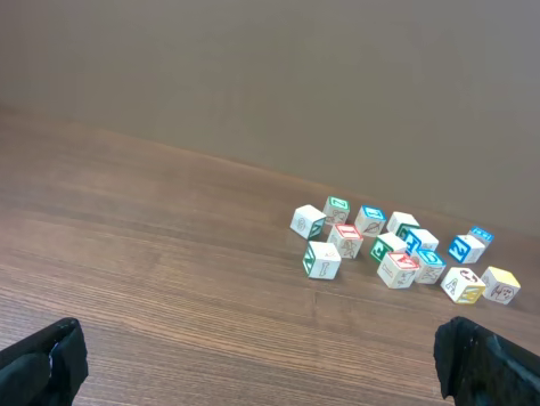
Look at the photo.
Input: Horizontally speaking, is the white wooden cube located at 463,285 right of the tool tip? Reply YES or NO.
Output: YES
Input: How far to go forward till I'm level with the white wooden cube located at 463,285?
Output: Approximately 268 millimeters
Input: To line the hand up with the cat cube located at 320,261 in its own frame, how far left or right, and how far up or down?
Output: Right: 56 millimeters; down: 155 millimeters
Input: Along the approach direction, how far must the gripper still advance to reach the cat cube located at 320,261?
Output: Approximately 258 millimeters
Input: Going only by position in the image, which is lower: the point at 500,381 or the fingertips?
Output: The point at 500,381
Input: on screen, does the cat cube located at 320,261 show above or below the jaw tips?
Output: Above
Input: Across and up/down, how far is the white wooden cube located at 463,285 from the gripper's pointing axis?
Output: Right: 224 millimeters; down: 195 millimeters
